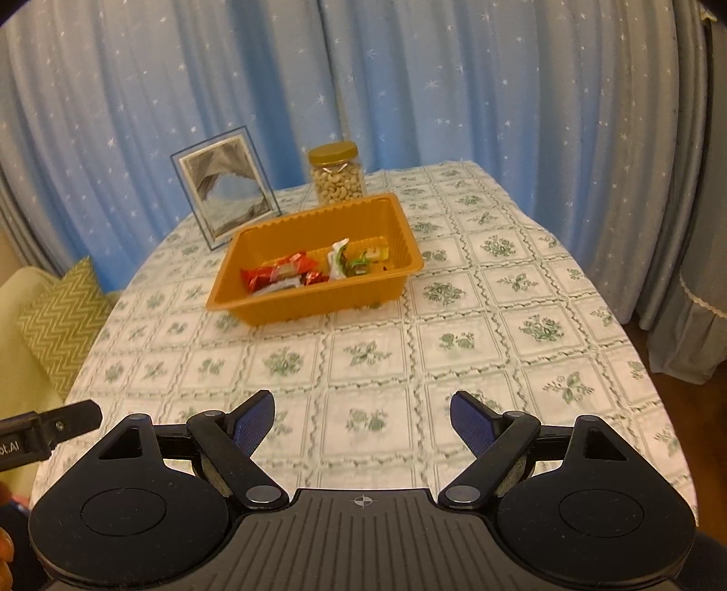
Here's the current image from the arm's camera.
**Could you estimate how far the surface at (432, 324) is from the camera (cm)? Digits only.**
39

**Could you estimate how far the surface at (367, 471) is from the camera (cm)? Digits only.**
27

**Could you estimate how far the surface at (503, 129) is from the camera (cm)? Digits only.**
81

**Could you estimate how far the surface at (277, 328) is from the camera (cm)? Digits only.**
44

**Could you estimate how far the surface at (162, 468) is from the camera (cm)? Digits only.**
6

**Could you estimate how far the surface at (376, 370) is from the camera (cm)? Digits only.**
36

